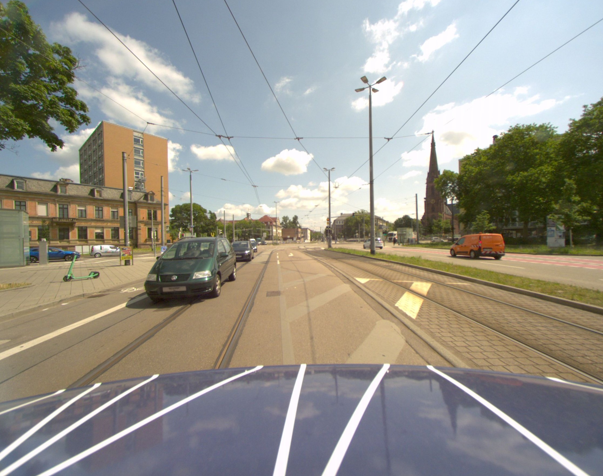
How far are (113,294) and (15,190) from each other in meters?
54.9

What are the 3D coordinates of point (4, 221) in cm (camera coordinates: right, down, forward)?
(-2064, -115, 1740)

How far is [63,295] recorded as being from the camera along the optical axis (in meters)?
8.22

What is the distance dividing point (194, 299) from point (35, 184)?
6163 cm

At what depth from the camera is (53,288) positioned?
30.7 feet

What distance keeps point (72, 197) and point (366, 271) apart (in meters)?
59.6

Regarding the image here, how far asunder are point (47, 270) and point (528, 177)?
52890mm

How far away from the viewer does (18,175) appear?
146ft

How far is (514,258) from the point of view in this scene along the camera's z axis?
18.6 metres

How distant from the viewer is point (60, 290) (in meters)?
9.12

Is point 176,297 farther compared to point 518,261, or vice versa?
point 518,261

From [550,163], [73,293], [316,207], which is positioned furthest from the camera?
[550,163]

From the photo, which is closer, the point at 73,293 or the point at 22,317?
the point at 22,317

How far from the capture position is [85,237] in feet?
177

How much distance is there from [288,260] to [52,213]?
51940 millimetres

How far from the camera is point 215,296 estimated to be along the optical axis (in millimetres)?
6629

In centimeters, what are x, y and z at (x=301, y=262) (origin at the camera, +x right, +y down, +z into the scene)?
(1, 179, 1748)

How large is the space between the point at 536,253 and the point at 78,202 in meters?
70.5

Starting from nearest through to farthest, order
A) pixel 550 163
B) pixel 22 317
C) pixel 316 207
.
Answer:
pixel 22 317 < pixel 316 207 < pixel 550 163

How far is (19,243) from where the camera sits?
17836mm

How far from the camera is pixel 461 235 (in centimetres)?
6724

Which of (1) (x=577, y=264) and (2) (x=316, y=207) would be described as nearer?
(1) (x=577, y=264)

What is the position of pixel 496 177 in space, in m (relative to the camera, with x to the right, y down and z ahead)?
(30.97, -9.50, 38.77)
